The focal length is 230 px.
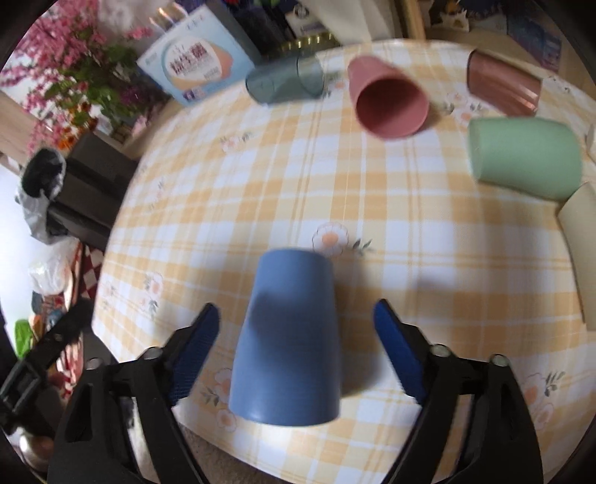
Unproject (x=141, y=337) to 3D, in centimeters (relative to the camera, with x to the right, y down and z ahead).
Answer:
(-20.8, 12.3, 24.8)

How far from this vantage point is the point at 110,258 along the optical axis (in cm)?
37.2

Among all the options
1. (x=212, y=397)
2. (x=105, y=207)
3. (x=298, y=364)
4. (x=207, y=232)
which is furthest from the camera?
(x=105, y=207)

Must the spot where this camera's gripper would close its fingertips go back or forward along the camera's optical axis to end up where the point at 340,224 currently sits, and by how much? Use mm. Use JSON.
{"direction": "forward", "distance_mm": 54}

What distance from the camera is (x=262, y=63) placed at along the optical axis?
41.5 centimetres

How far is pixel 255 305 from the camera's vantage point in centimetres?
12.6

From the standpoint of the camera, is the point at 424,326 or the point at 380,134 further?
the point at 380,134

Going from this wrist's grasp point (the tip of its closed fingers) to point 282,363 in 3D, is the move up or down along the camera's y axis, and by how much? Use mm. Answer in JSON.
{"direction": "down", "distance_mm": 19}

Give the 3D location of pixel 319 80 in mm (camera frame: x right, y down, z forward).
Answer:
(34, -219, 243)

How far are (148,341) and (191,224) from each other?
0.546 feet

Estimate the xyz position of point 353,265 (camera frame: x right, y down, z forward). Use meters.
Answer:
(0.045, 0.013, 0.167)

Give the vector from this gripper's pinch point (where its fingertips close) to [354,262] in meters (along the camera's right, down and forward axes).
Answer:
(0.044, -0.025, 0.039)

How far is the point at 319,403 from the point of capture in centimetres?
9.2

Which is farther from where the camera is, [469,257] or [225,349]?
[225,349]

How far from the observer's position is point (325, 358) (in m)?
0.108

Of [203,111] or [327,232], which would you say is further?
[203,111]

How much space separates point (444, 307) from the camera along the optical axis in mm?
129

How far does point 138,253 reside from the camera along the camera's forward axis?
31.1cm

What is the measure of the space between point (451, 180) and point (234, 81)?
52.1 centimetres

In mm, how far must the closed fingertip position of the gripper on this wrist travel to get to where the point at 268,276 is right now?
25

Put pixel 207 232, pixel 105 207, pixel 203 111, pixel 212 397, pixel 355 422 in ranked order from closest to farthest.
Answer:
pixel 355 422, pixel 212 397, pixel 207 232, pixel 203 111, pixel 105 207

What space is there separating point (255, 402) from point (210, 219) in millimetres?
207

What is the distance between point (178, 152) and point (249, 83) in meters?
0.200

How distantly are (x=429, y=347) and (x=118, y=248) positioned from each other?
0.498 metres

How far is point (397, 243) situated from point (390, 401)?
115mm

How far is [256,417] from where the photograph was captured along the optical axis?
0.286 feet

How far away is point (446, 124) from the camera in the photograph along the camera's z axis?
0.167 metres
